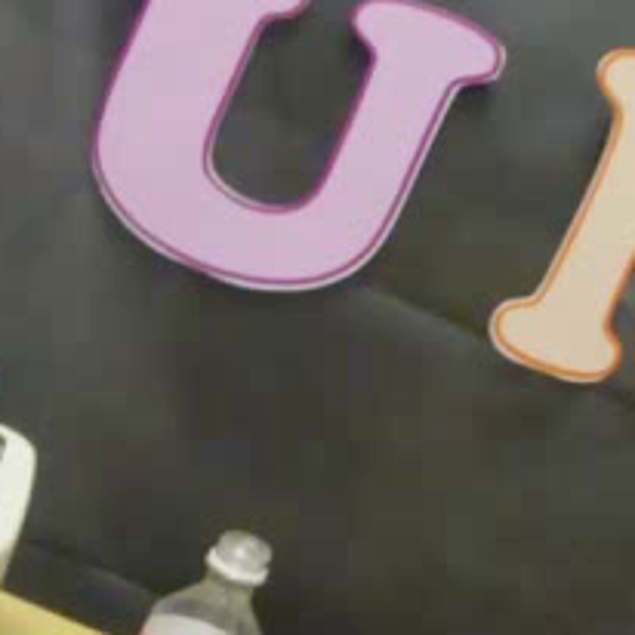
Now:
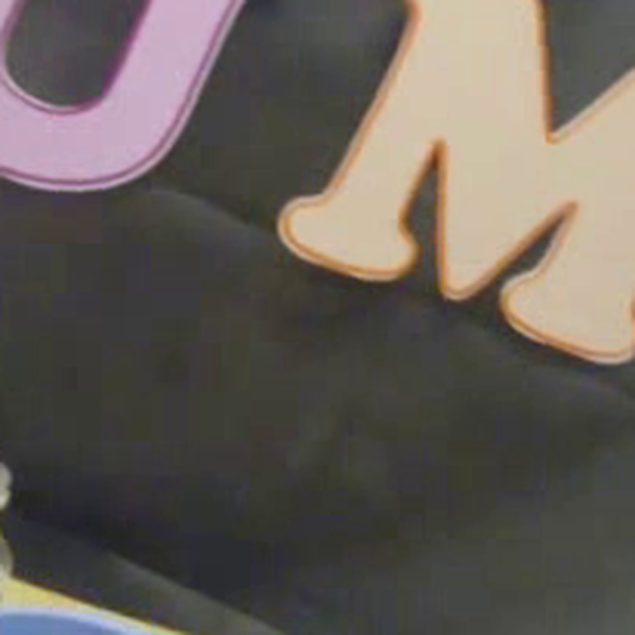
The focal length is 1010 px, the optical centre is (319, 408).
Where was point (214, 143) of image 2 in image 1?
[420, 244]
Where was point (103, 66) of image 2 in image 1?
[312, 165]
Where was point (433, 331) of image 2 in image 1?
[633, 433]
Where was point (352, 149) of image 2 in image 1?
[561, 252]
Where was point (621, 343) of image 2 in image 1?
out of view
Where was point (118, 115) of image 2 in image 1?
[327, 215]
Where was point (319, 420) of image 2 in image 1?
[524, 519]
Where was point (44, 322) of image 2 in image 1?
[253, 416]
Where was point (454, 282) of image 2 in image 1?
out of view
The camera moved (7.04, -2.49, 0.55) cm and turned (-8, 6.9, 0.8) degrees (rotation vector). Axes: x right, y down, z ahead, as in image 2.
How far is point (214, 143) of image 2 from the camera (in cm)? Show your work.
Same point in image 1: (420, 244)
Lens distortion: too large to triangulate
Estimated depth ≈ 77.3 cm
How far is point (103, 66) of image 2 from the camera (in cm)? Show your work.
Same point in image 1: (312, 165)
Lens distortion: too large to triangulate
Estimated depth ≈ 74.9 cm
